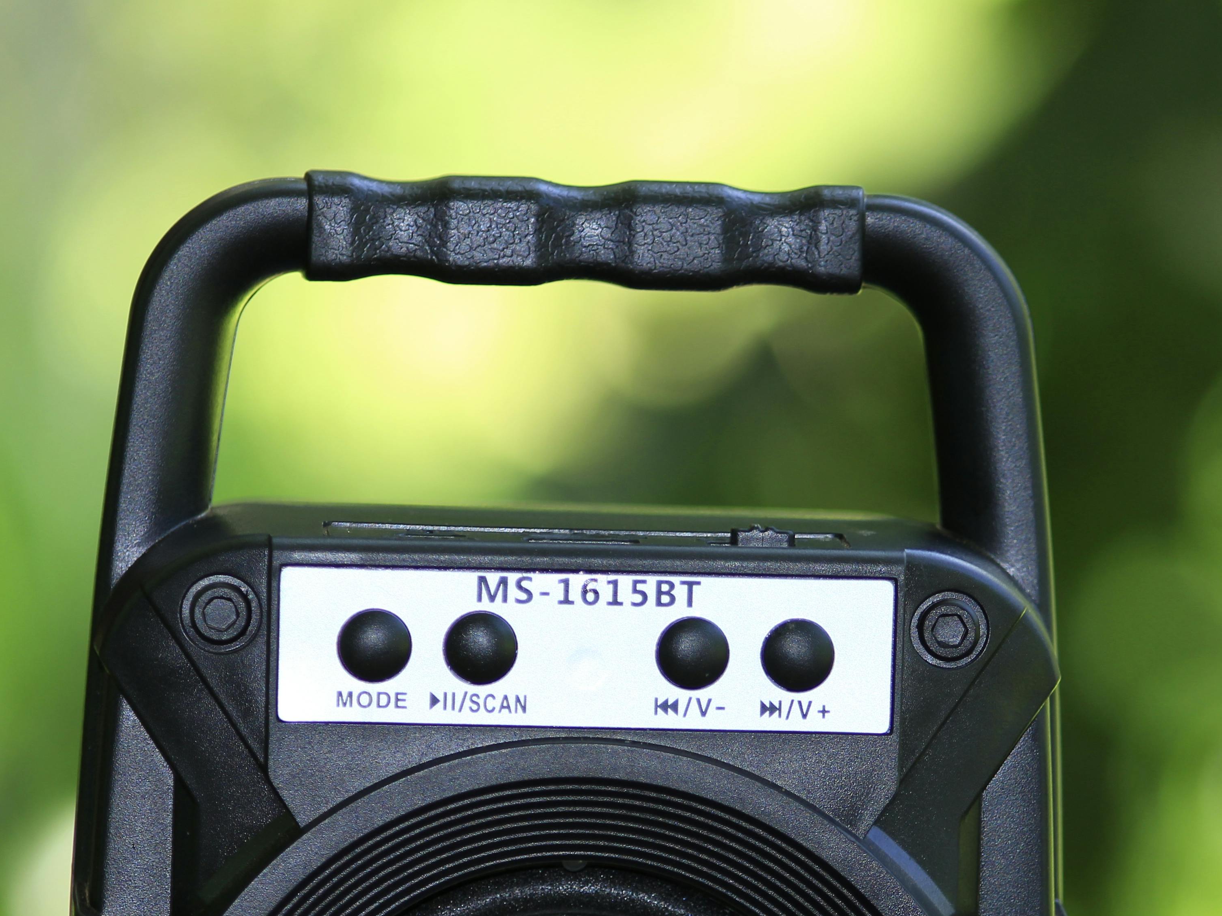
What is the longest dimension of the speaker carry handle at (577,248)? Answer in inches. Reply in plain English.

close to 5.4 inches

Any idea how far the speaker carry handle at (577,248) is from the textured rubber grip on handle at (588,233)? Answer in inches. Reply in plain English.

About 0.1 inches.

Before I go further, how long is the textured rubber grip on handle at (588,233)? Answer in inches. Reply in plain English.

3.3 inches or so.

